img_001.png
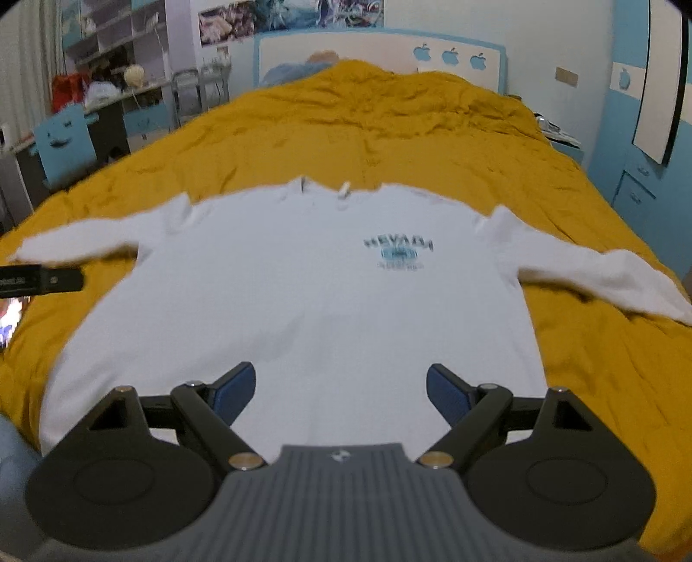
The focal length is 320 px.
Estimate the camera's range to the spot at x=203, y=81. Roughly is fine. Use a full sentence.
The photo places the spot at x=203, y=81 at a depth of 1.47 meters.

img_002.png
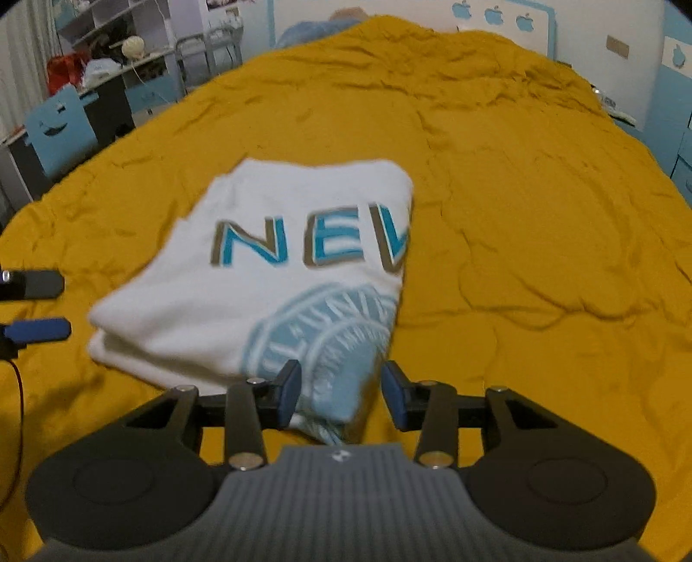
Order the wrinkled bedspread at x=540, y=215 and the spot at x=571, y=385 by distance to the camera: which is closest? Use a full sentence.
Comparing the wrinkled bedspread at x=540, y=215 with the spot at x=571, y=385, the nearer to the camera is the spot at x=571, y=385.

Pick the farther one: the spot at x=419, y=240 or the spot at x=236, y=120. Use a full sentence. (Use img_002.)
Of the spot at x=419, y=240 and the spot at x=236, y=120, the more remote from the camera is the spot at x=236, y=120.

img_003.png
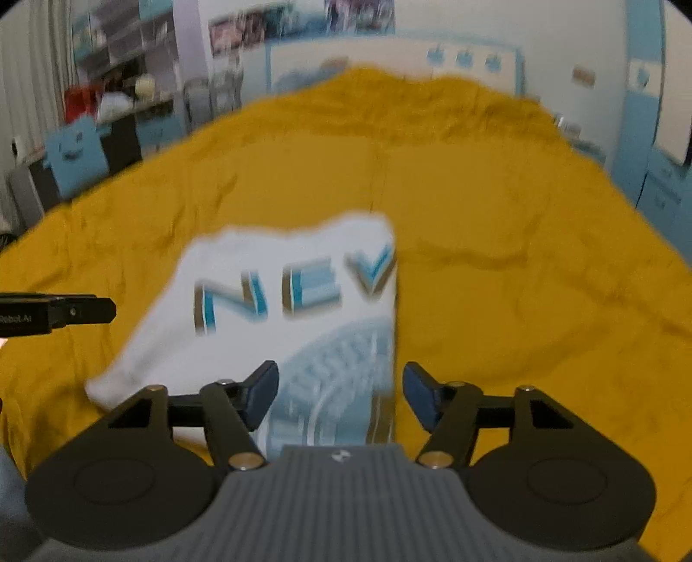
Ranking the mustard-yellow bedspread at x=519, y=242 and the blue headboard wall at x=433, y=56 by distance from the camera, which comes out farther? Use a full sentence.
Seen from the camera, of the mustard-yellow bedspread at x=519, y=242 and the blue headboard wall at x=433, y=56 the further one is the blue headboard wall.

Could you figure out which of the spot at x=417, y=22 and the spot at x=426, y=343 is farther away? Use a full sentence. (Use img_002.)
Of the spot at x=417, y=22 and the spot at x=426, y=343, the more remote from the camera is the spot at x=417, y=22.

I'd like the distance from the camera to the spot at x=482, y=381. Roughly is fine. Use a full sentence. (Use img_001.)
Seen from the camera, the spot at x=482, y=381 lies at a depth of 0.25 meters.

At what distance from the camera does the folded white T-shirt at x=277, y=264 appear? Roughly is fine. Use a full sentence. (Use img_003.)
By my estimate, the folded white T-shirt at x=277, y=264 is 0.33 meters from the camera.

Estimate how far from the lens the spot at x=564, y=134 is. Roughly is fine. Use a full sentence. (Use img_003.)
Seen from the camera, the spot at x=564, y=134 lies at a depth of 1.12 meters.

